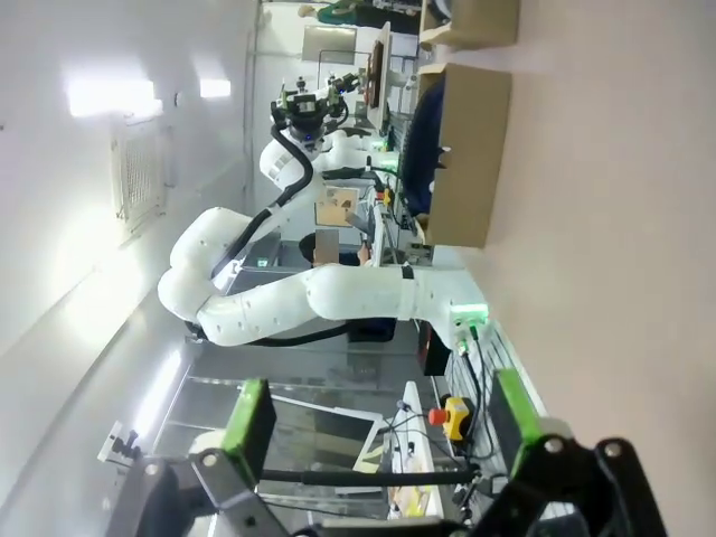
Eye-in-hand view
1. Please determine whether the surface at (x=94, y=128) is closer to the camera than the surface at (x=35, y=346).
no
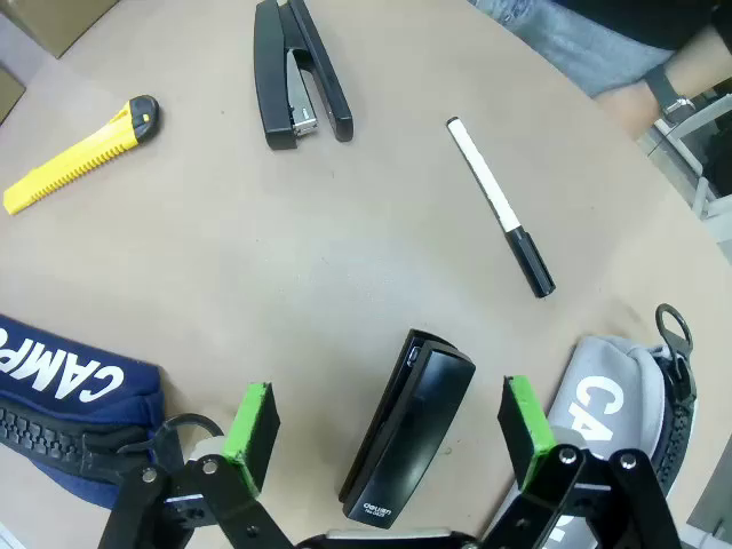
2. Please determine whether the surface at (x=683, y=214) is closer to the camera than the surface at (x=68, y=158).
no
